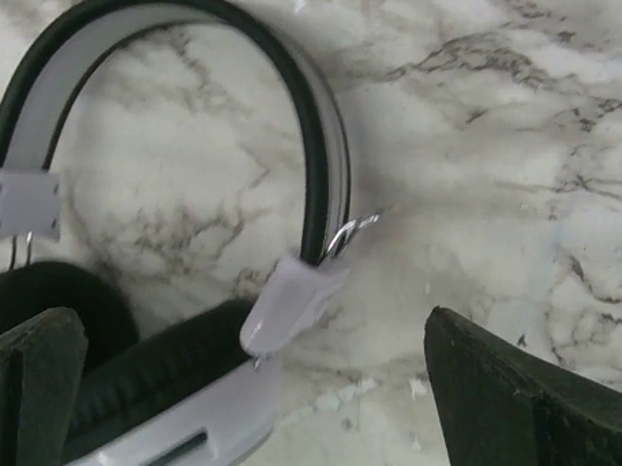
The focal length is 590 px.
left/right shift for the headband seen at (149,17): left by 4 cm
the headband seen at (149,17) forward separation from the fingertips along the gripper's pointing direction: 13 cm
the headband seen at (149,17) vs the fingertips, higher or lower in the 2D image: higher
